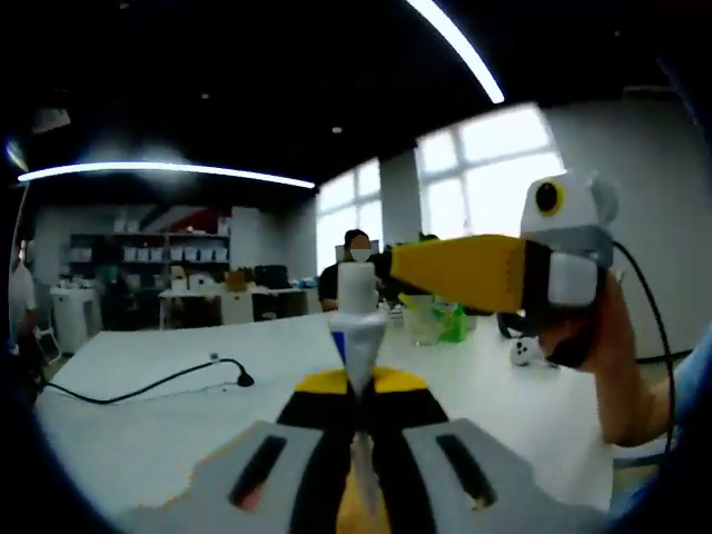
> How far into the scene is pixel [316, 238], counting from the camera? Round it.
Estimated at 15ft.
> Find the distance between pixel [354, 226] and the camera. Round it.
Its depth is about 12ft.
> How far does the camera sit from pixel [288, 260]? Round it.
Pixel [288, 260] sits about 18ft away.
> In this image, is pixel [211, 278] over 4ft away from the camera? Yes or no?
Yes
> How far does pixel [197, 270] lie from the point of view of this shot? Round it.
Roughly 13ft from the viewpoint.
> What distance separates pixel [235, 274] from the camera? Round it.
Close to 8ft.
> How long would a straight line from pixel [211, 278] to pixel [288, 260] be? Round it.
That's roughly 9ft.
> Judging from the image, how far is pixel [354, 226] from pixel [316, 238]? Round it.
Around 4ft.
